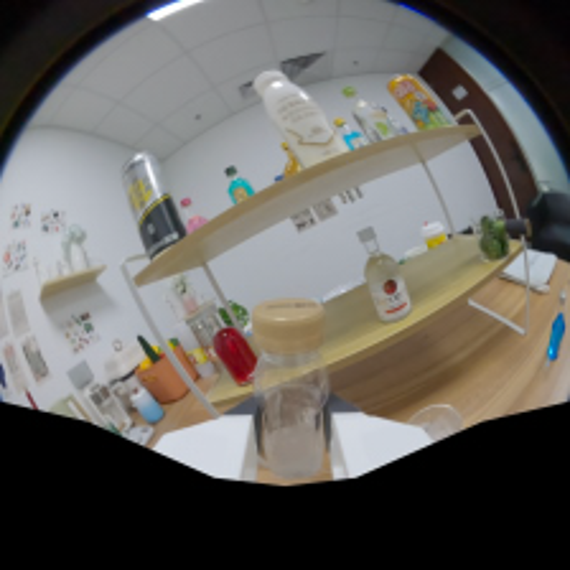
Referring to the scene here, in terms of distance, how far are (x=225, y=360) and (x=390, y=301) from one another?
0.186 metres

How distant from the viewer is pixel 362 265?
199.3cm

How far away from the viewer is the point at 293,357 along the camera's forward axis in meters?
0.094

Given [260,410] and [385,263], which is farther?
[385,263]

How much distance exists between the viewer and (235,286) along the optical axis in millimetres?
2146

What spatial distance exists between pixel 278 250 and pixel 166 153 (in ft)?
5.530

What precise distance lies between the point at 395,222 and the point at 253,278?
4.854ft

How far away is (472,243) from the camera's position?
26.5cm

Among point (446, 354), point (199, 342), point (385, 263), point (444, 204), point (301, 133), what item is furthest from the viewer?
point (199, 342)

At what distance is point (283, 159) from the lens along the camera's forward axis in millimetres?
1847

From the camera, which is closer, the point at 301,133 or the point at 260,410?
the point at 260,410

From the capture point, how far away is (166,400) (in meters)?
0.620

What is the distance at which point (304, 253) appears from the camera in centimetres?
201.8

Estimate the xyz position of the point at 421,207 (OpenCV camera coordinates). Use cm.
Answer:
(135.5, -79.0, 181.3)

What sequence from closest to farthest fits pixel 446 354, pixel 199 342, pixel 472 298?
1. pixel 446 354
2. pixel 472 298
3. pixel 199 342

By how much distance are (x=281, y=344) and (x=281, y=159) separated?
7.034 feet

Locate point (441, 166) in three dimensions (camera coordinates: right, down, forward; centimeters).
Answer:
(169.5, -130.2, 167.1)

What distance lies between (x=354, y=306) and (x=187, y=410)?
1.853ft

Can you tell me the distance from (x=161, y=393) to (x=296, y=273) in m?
1.623

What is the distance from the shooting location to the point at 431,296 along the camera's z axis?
8.33 inches

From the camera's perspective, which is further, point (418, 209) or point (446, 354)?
point (418, 209)

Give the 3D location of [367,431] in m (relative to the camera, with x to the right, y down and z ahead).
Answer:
(0.033, 0.058, 0.071)

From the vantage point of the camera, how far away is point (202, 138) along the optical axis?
185.4 centimetres
